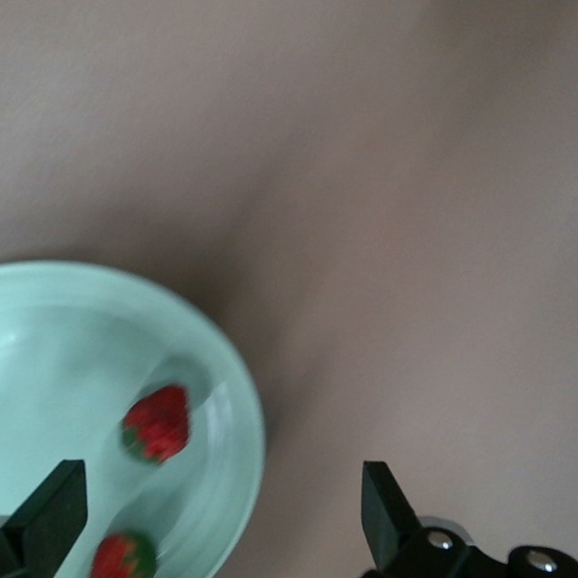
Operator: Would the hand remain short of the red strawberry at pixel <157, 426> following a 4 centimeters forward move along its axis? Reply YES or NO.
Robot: YES
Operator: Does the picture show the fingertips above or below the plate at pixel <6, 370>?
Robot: below
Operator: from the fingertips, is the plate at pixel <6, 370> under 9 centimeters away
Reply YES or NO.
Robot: NO
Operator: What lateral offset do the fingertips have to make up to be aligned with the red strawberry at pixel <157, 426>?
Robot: 3.5 centimeters left
